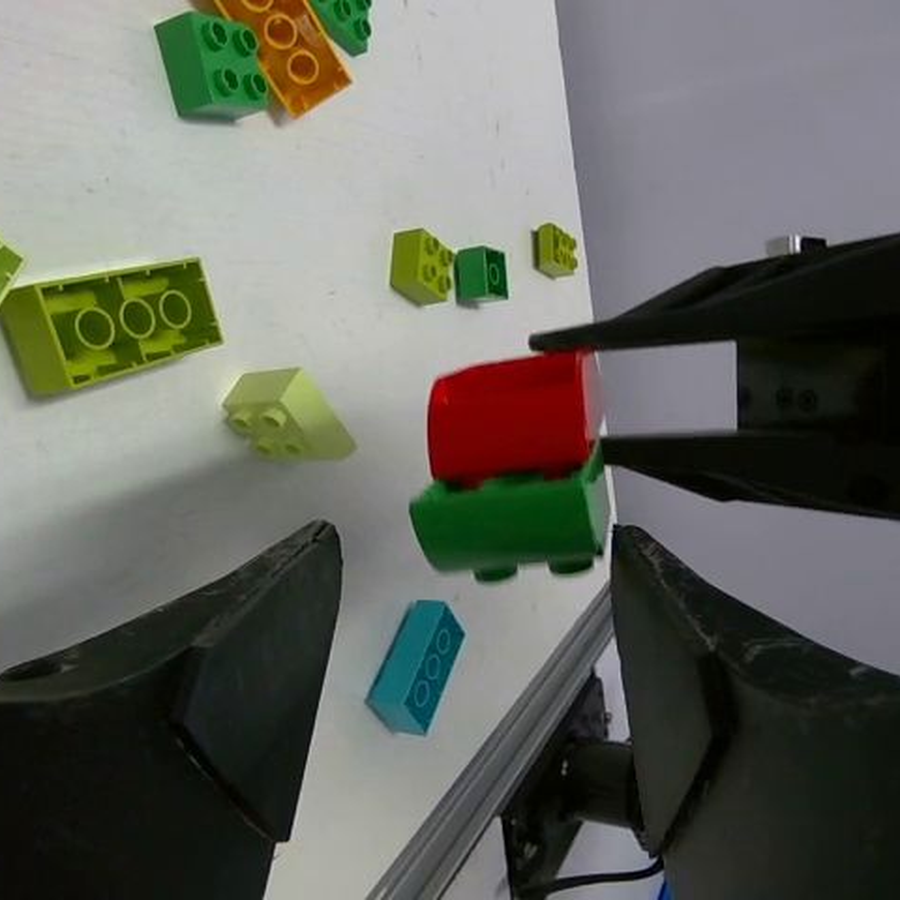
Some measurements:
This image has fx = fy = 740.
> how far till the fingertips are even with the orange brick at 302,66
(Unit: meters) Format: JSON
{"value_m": 0.252}
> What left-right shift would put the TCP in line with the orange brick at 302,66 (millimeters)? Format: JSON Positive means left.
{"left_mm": 83}
